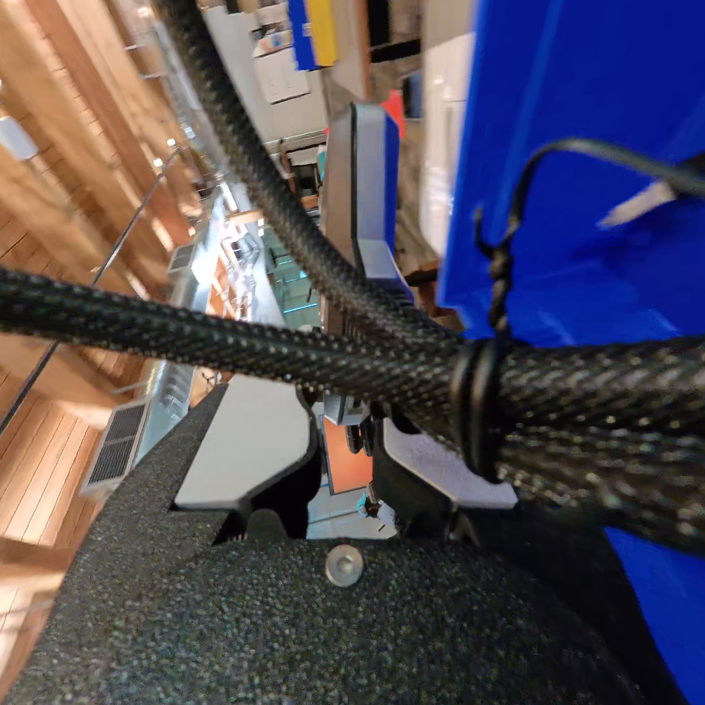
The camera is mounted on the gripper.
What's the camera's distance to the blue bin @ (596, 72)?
approx. 12.0cm
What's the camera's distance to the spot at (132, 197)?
approx. 376.8cm
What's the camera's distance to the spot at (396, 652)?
approx. 4.1cm
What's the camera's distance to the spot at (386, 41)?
approx. 119.0cm
